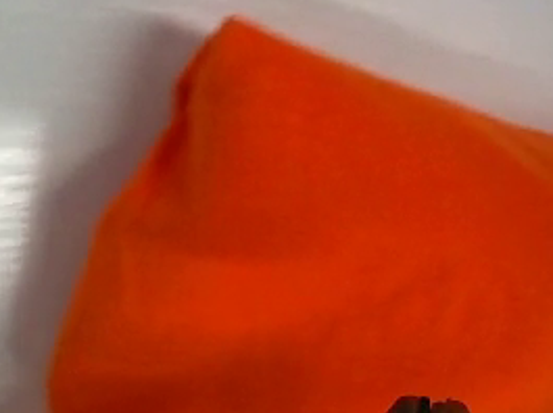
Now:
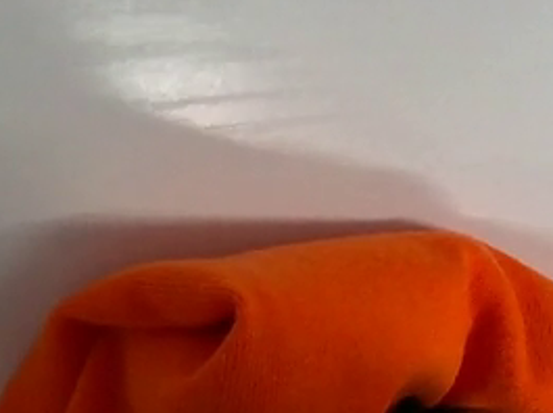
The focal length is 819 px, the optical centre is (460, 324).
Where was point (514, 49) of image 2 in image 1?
out of view
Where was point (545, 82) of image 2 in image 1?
out of view
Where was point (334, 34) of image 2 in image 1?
out of view
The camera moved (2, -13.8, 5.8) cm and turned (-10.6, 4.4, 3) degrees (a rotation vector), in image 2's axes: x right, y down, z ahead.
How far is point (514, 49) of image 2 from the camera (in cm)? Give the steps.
Match in image 1: out of view, so can't triangulate
Estimated depth: about 11.8 cm
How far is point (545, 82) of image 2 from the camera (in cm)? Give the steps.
Match in image 1: out of view, so can't triangulate
Estimated depth: about 12.7 cm
